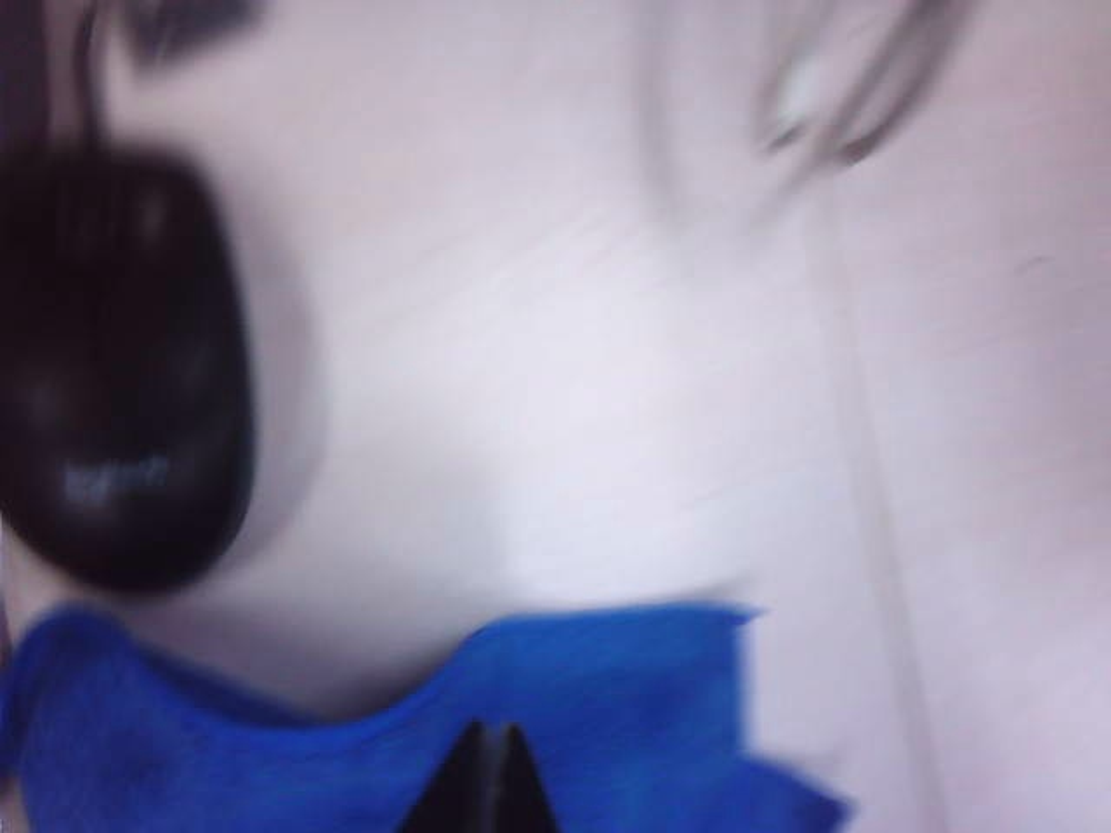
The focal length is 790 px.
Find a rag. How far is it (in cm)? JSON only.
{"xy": [608, 712], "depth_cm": 23.7}
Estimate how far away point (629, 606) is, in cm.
25.1
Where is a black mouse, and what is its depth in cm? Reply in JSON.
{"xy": [122, 384], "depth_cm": 17.5}
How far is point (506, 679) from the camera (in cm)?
22.6
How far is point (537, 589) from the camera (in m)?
0.240
